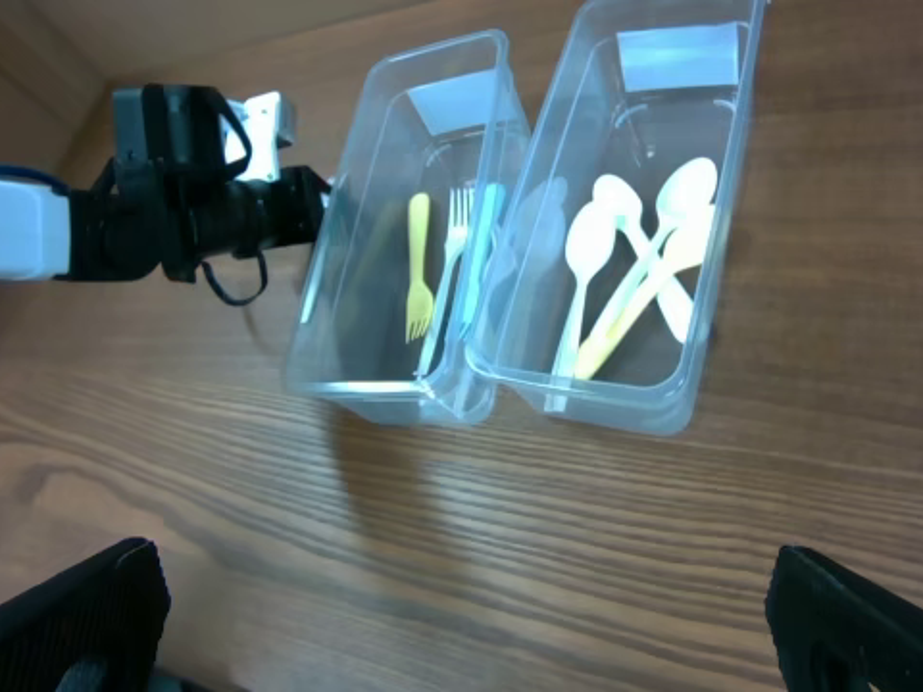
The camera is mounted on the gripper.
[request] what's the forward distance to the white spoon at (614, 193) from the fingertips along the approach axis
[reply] about 16.6 in
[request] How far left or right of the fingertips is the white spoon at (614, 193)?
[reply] right: 4.5 in
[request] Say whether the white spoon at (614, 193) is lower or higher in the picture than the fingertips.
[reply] higher
